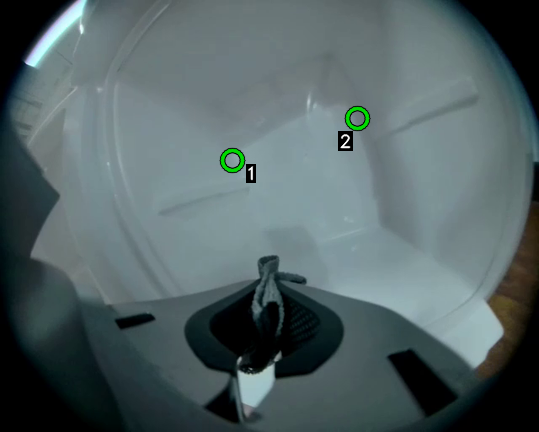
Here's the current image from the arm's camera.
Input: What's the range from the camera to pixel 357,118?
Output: Measured from the camera, pixel 357,118 is 12.5 cm away.
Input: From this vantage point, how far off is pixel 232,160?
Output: As far as I can tell, pixel 232,160 is 19.0 cm from the camera.
